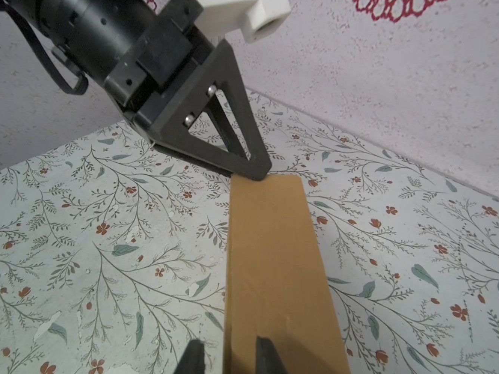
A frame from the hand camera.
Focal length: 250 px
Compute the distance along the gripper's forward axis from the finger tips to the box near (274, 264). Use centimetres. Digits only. 5.0
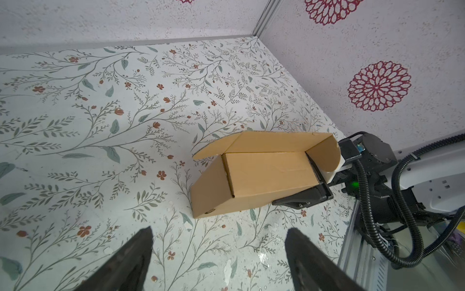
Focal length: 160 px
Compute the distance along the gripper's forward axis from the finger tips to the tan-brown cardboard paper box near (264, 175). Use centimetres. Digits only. 9.7
